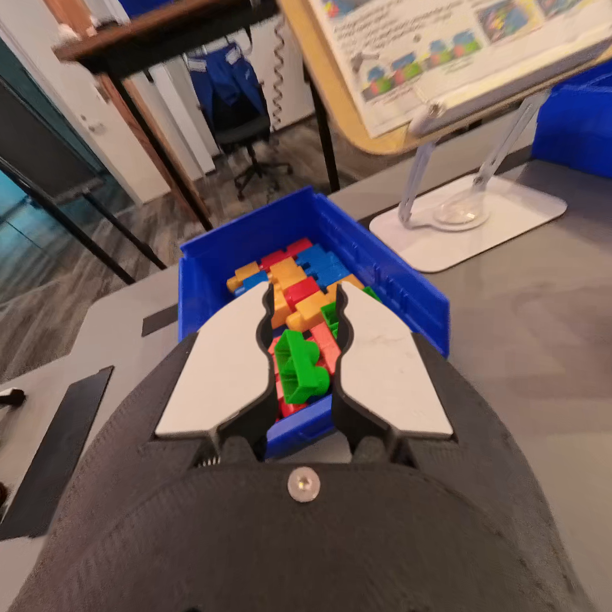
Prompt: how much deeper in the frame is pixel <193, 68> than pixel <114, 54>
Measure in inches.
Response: 45.3 inches

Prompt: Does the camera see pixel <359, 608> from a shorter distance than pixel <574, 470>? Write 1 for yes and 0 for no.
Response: 1

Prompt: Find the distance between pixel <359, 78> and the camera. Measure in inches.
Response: 9.7 inches

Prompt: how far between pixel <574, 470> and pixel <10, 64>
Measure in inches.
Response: 194.0 inches

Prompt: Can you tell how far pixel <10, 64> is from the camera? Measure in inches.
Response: 106.3 inches

